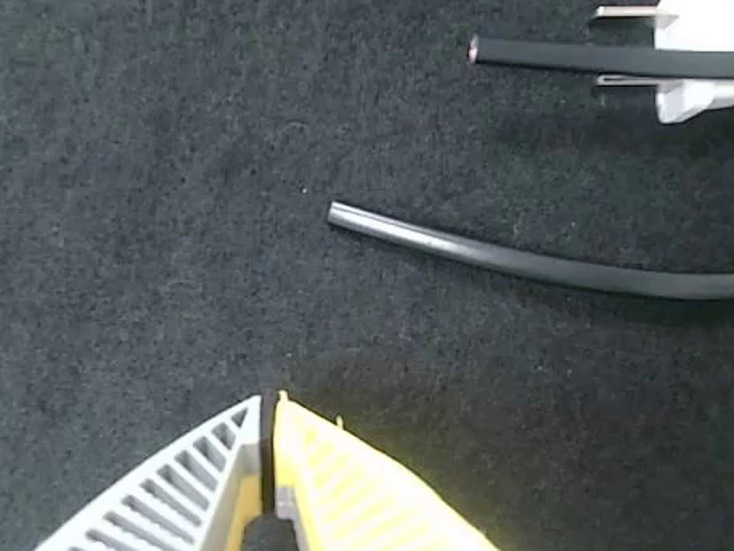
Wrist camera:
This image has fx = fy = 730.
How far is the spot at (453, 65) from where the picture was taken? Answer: ~0.151 m
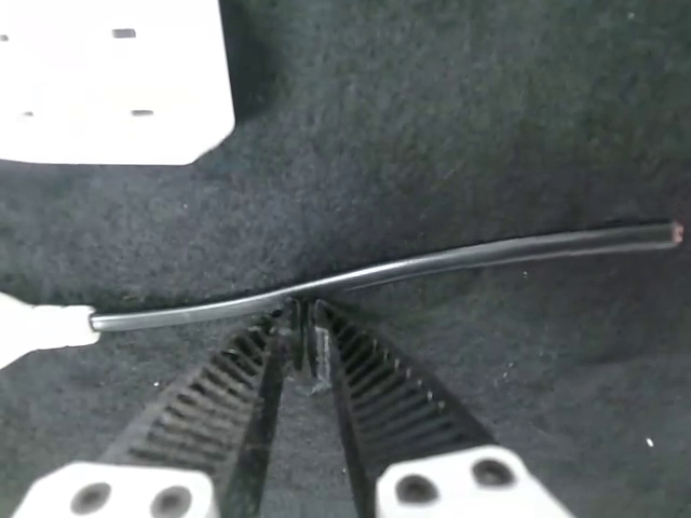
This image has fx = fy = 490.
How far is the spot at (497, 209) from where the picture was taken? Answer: ~0.112 m
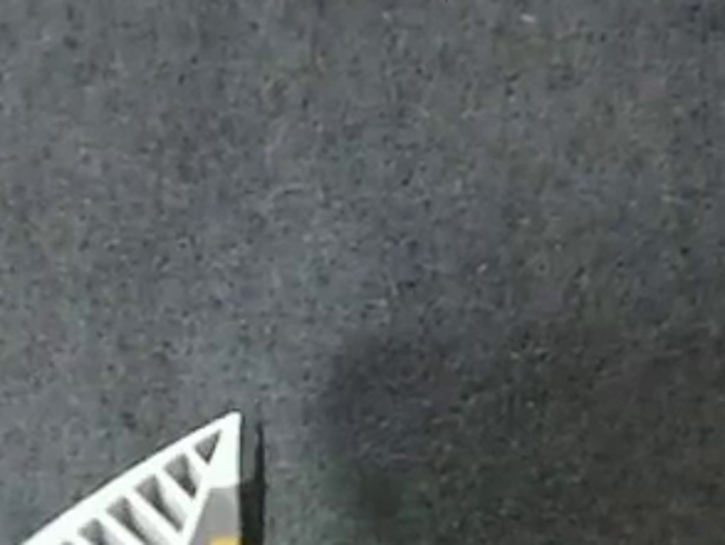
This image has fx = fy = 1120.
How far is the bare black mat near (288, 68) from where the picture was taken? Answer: ~0.138 m
